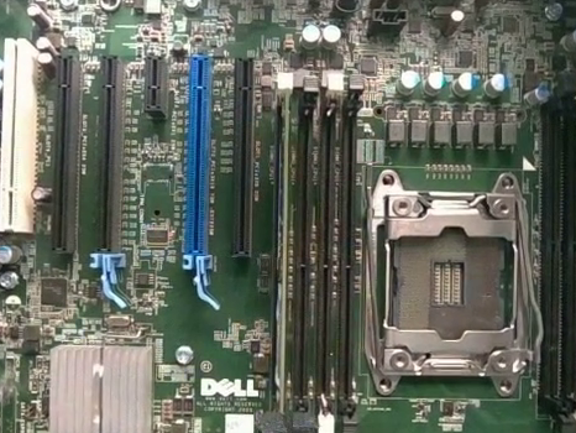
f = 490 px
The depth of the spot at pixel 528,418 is 22.6cm.
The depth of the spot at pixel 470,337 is 22.2cm.
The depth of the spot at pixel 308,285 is 22.3cm.
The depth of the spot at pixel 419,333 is 22.1cm.
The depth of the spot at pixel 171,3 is 23.3cm.
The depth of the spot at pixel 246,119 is 22.4cm.
